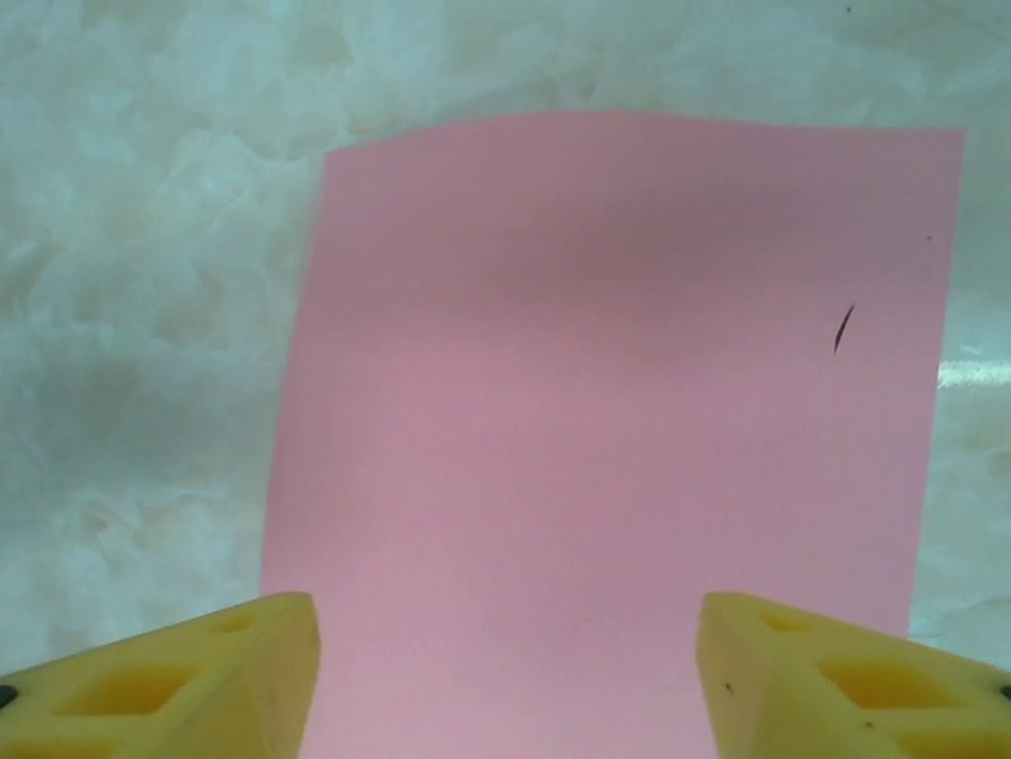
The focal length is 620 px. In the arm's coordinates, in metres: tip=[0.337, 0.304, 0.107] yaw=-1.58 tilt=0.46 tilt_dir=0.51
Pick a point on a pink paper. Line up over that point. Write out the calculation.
Pink paper: pixel (574, 407)
Spot straight below the gripper: (585, 485)
Gap right in the picture ≈ -0.003 m
Gap up in the picture ≈ 0.023 m
Picture right, in the arm's axes = (cos(yaw), sin(yaw)) = (cos(-1.58), sin(-1.58)) = (-0.009, -1.000)
Picture up, in the arm's axes = (-sin(yaw), cos(yaw)) = (1.000, -0.009)
Move = gap right × picture right + gap up × picture up = -0.003 × (-0.009, -1.000) + 0.023 × (1.000, -0.009) = (0.023, 0.003) m
Goal = tip + move = (0.337, 0.304) + (0.023, 0.003) = (0.360, 0.307) m
Length of the move = √(0.023² + 0.003²) = 0.023 m
Lined up before moving (within 0.02 m)? 0.023 ≥ 0.02, so no
